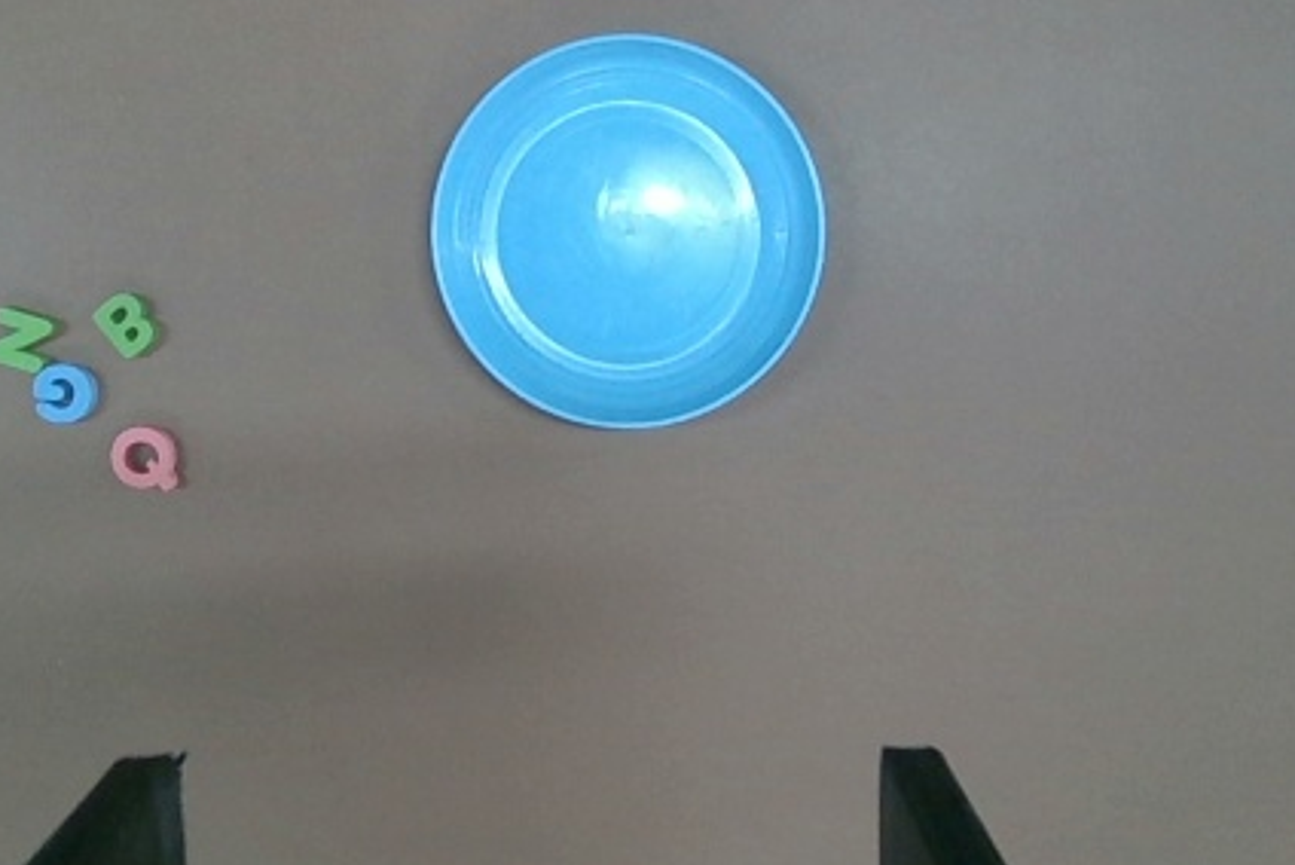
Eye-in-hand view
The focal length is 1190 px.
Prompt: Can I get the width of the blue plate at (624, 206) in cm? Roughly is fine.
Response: About 20 centimetres.

